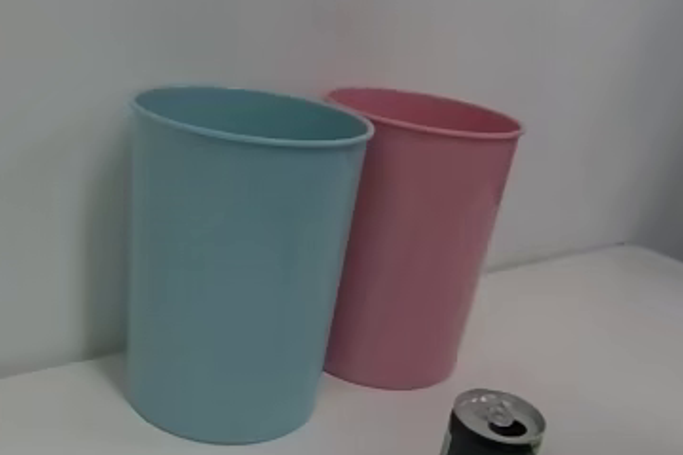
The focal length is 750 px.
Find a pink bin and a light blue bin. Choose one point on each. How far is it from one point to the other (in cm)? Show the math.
Pink bin: pixel (429, 194), depth ≈ 54.7 cm
Light blue bin: pixel (238, 232), depth ≈ 45.1 cm
Offset in the image plane ≈ 13.7 cm
Depth offset = 54.7 - 45.1 = 9.6 cm
Straight-line distance = sqrt(offset in the image plane^2 + depth offset^2) = sqrt(13.7^2 + 9.6^2) = 16.7 cm
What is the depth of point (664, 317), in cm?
81.7
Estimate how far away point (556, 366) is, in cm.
68.4
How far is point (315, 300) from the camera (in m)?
0.499
